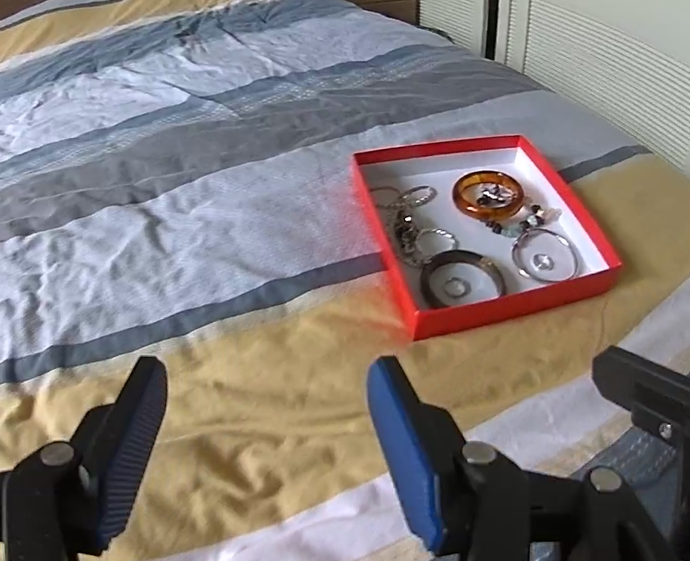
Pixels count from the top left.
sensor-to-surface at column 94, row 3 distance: 43.4 in
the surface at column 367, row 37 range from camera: 33.2 in
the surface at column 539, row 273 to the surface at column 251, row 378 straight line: 10.6 in
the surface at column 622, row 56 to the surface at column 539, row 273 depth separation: 24.6 in
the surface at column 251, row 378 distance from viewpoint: 12.6 in
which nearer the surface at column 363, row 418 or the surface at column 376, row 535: the surface at column 376, row 535
